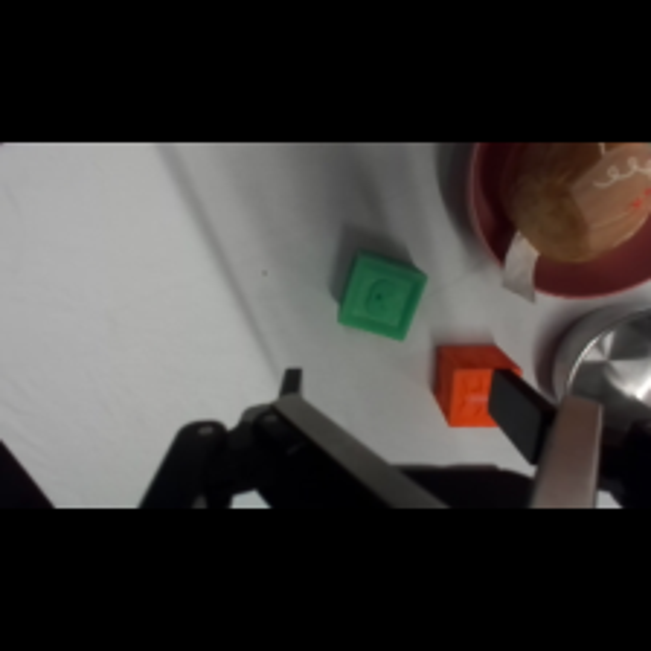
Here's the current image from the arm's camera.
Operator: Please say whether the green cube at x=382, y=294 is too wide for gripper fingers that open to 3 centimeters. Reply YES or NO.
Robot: YES.
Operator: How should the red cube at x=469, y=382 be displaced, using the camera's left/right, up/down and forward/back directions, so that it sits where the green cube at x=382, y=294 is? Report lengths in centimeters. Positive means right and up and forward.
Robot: -7.5, 7.1, -1.6
